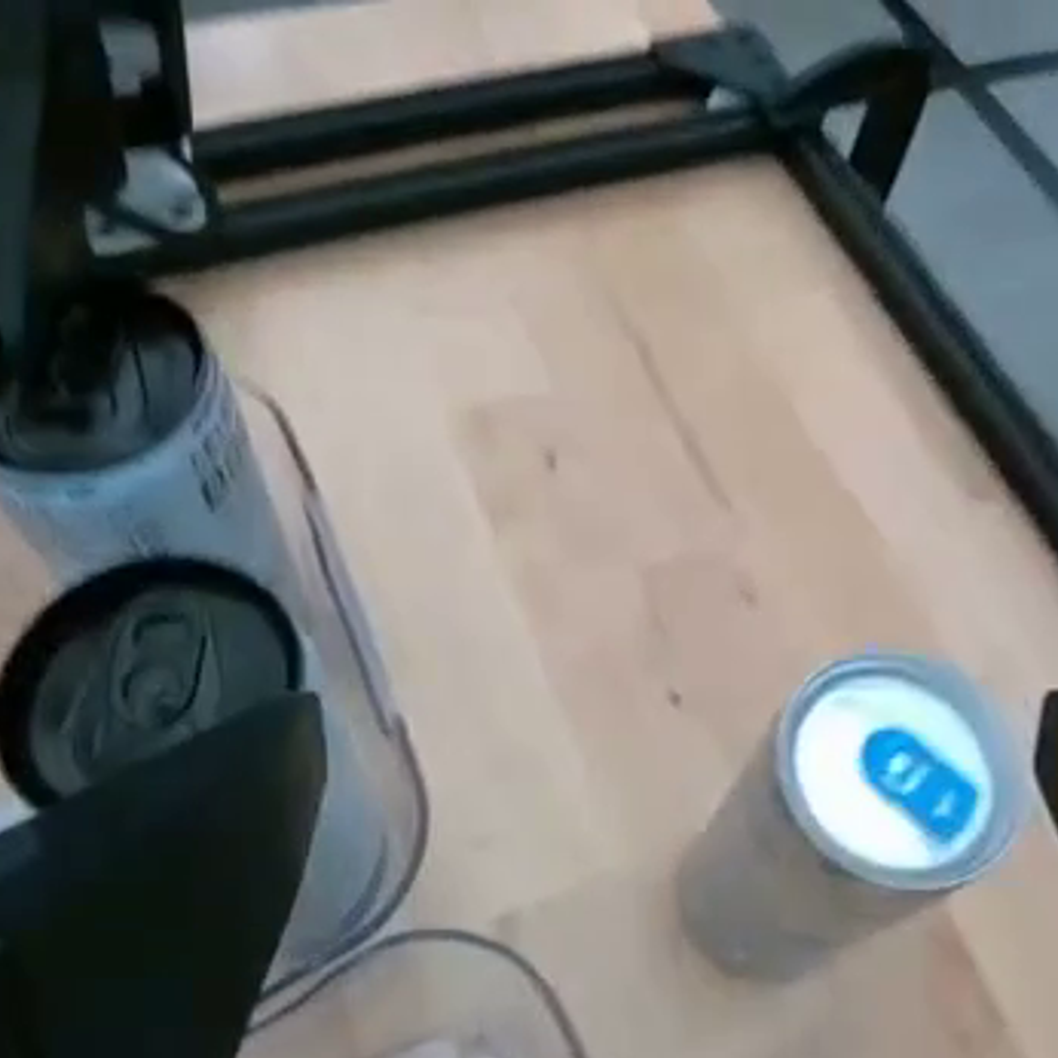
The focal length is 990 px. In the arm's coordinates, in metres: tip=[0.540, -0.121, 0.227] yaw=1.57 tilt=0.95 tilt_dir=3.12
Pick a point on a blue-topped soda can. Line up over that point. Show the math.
Blue-topped soda can: pixel (894, 778)
Spot straight below the gripper: (605, 1032)
Offset right in the image: about 0.053 m
Offset up in the image: about 0.029 m
Image right, in the arm's axes = (cos(yaw), sin(yaw)) = (cos(1.57), sin(1.57)) = (0.001, 1.000)
Image up, in the arm's axes = (-sin(yaw), cos(yaw)) = (-1.000, 0.001)
Move = offset right * image right + offset up * image up = 0.053 * (0.001, 1.000) + 0.029 * (-1.000, 0.001) = (-0.029, 0.053) m
Goal = tip + move = (0.540, -0.121) + (-0.029, 0.053) = (0.511, -0.068) m
Length of the move = sqrt((-0.029)^2 + 0.053^2) = 0.060 m
Lined up before moving (within 0.02 m)? 0.060 >= 0.02, so no
